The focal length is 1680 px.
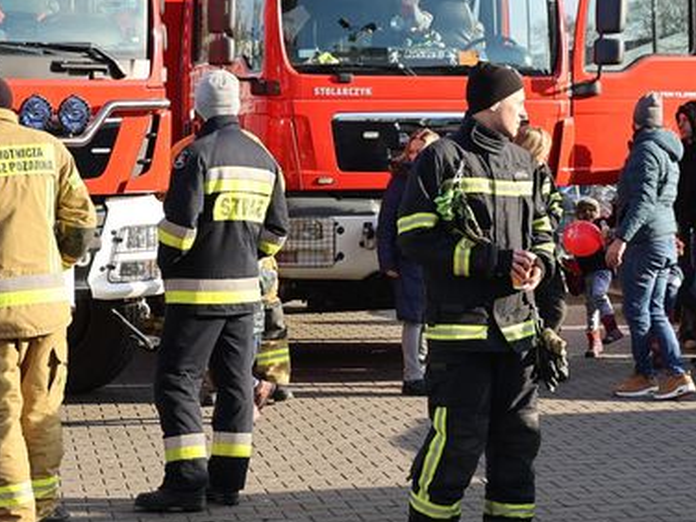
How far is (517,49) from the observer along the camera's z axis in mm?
12356

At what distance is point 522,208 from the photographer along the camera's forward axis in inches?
265

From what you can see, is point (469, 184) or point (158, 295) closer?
point (469, 184)

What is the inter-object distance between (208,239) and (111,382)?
4308 millimetres

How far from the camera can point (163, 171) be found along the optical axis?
34.8 feet

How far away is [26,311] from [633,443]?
3851mm

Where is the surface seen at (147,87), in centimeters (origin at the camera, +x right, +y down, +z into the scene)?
(-125, -107, 1042)

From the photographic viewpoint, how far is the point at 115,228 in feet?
33.1

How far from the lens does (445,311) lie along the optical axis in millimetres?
6583

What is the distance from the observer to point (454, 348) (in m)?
6.55

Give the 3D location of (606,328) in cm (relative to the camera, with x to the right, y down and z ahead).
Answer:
(211, 55, 1372)

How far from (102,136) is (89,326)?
1458 millimetres

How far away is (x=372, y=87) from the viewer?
12.0 metres

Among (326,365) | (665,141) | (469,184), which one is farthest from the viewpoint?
(326,365)

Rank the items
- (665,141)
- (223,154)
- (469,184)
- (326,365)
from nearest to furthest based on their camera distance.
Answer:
(469,184)
(223,154)
(665,141)
(326,365)

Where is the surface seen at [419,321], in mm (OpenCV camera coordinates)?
(475, 400, 11214)

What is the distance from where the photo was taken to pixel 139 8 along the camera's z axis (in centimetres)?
1052

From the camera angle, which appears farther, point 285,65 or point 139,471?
point 285,65

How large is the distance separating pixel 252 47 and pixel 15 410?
18.7 feet

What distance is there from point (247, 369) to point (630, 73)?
580 centimetres

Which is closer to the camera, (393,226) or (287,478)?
(287,478)

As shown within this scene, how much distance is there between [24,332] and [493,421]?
2033 mm

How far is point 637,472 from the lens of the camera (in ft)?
28.3
